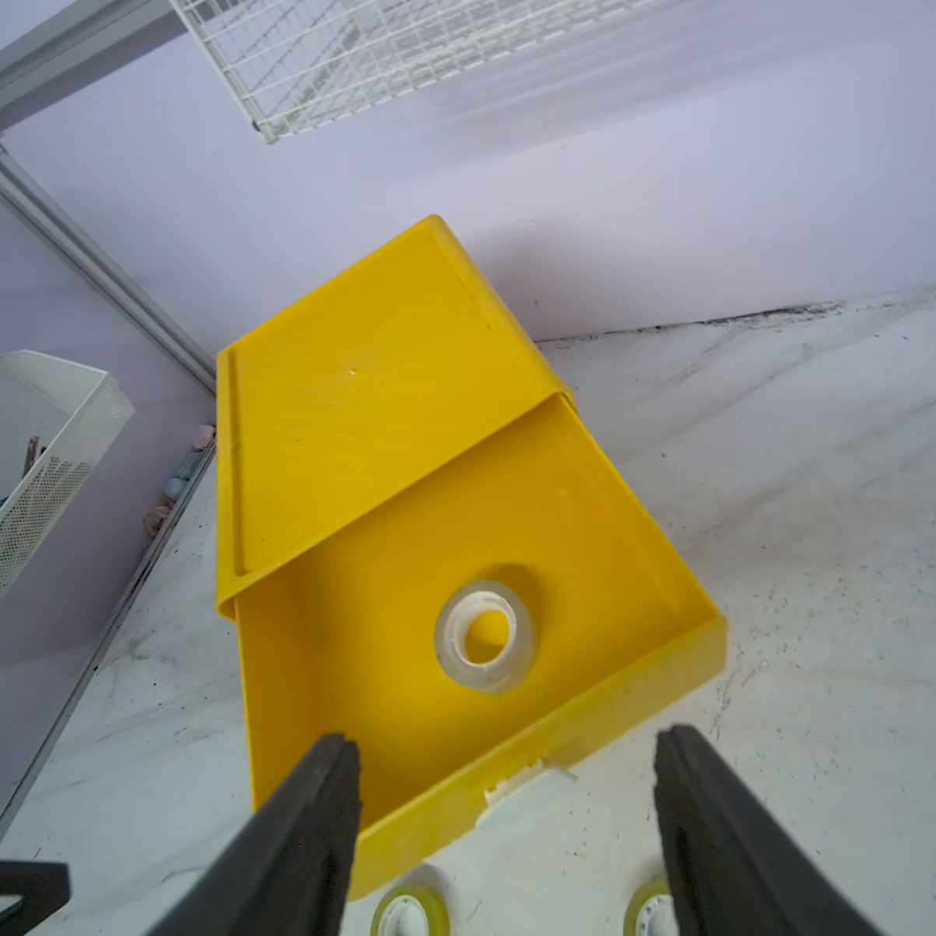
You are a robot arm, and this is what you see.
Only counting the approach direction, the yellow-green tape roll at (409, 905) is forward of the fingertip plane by 0.119 meters.
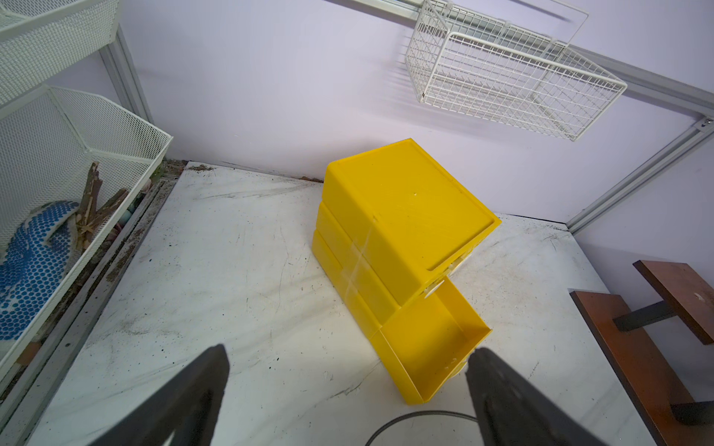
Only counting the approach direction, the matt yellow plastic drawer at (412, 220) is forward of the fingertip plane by 0.237 meters.
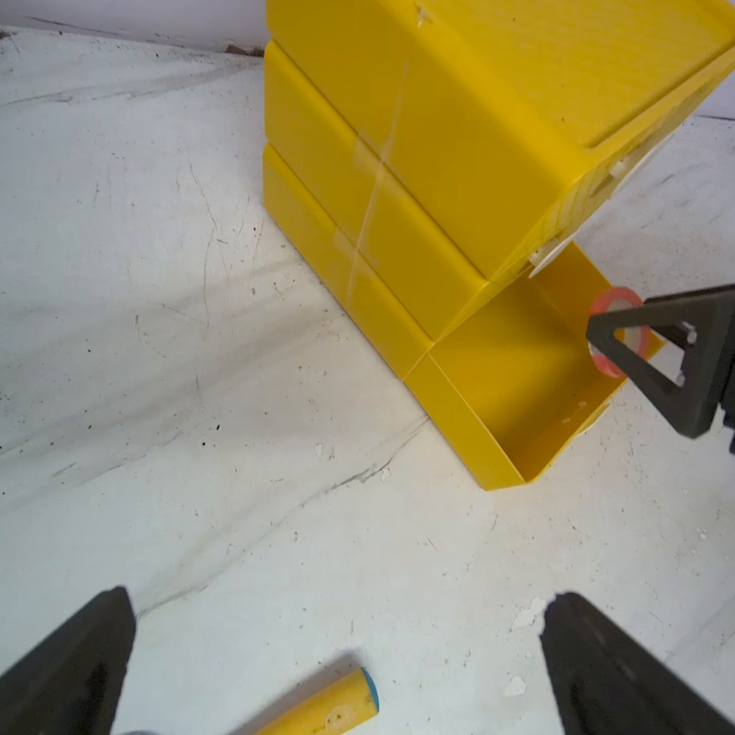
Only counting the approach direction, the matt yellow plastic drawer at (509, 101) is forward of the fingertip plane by 0.141 meters.
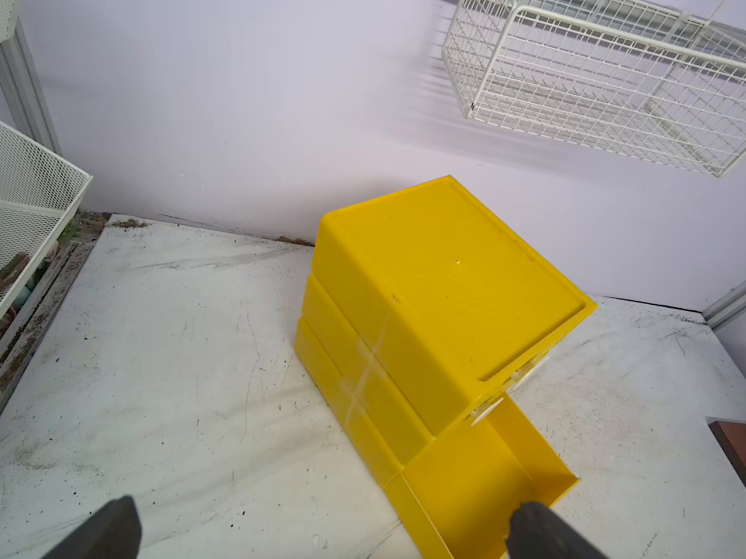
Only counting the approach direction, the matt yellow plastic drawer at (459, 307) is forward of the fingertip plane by 0.230 meters.
